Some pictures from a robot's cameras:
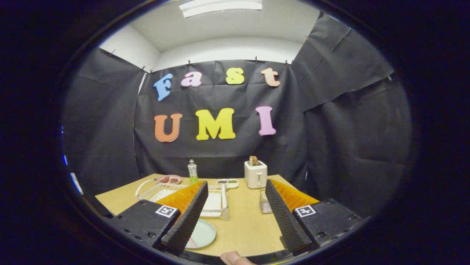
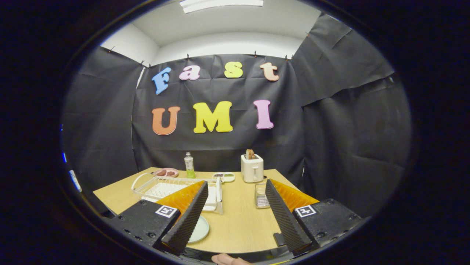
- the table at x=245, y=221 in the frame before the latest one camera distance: 32.4 centimetres
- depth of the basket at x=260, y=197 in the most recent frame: 40.9 centimetres
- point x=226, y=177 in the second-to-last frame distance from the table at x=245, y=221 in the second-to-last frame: 66.7 centimetres
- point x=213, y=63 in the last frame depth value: 101.9 centimetres
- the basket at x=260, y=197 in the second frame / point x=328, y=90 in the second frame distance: 88.0 centimetres
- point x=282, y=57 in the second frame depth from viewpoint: 107.1 centimetres
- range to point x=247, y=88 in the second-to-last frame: 107.3 centimetres
